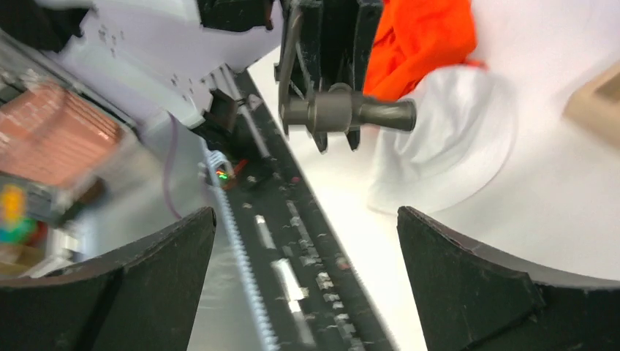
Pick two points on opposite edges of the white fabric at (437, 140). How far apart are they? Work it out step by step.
Physical size ≈ 19.1 cm
Edge pixels: (380, 130), (508, 154)
Size in pixels = √((508 - 380)² + (154 - 130)²) = 130 px
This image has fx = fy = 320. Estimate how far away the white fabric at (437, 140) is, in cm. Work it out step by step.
Distance = focal length · physical size / size in pixels = 320 · 19.1 / 130 = 47.0 cm
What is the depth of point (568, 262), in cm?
37.1
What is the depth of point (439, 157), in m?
0.454
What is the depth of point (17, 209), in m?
0.833
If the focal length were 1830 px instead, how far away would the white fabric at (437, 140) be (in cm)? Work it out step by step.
Distance = focal length · physical size / size in pixels = 1830 · 19.1 / 130 = 268.9 cm
